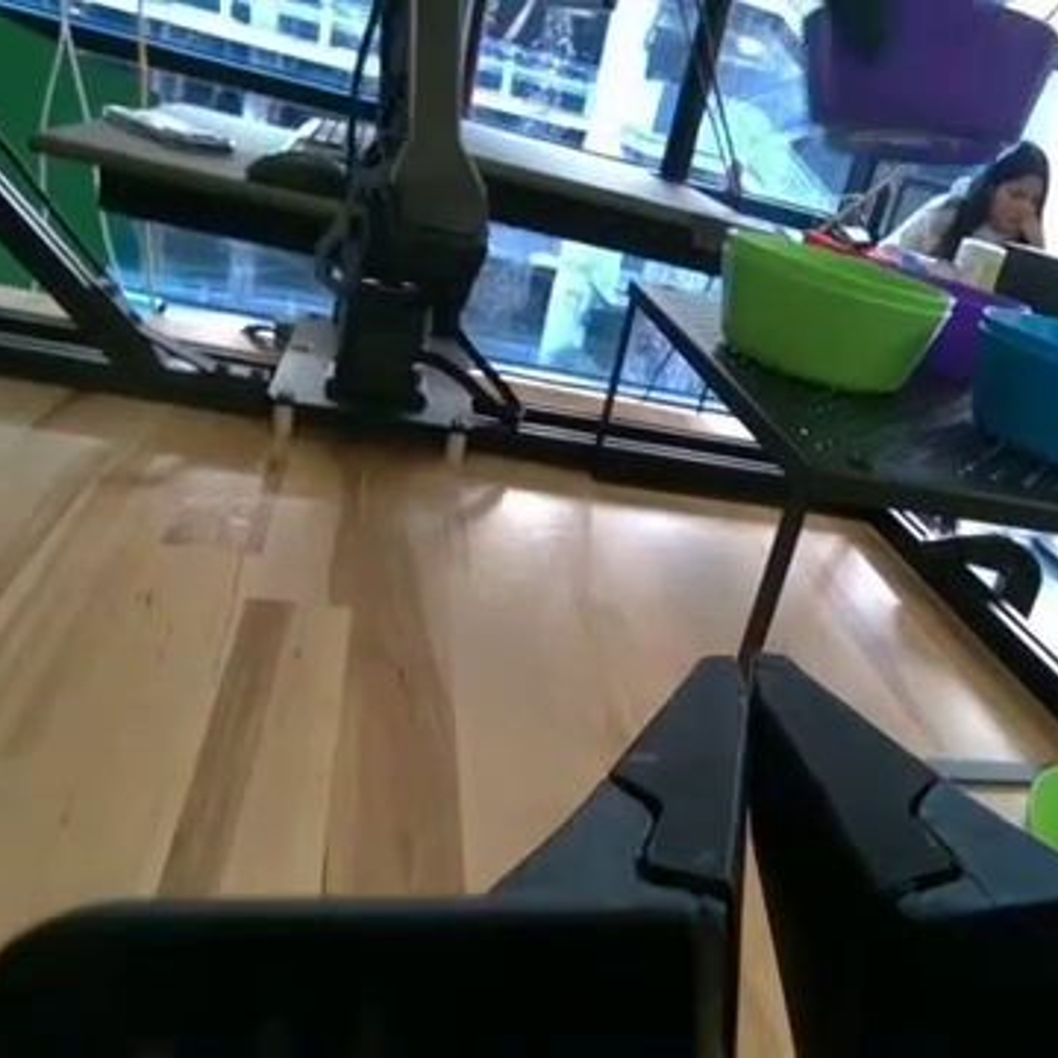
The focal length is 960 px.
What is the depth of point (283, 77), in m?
2.67
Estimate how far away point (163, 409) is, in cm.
57.8
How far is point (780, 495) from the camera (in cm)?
71.2
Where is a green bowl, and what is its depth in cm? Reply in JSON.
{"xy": [830, 321], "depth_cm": 44.2}
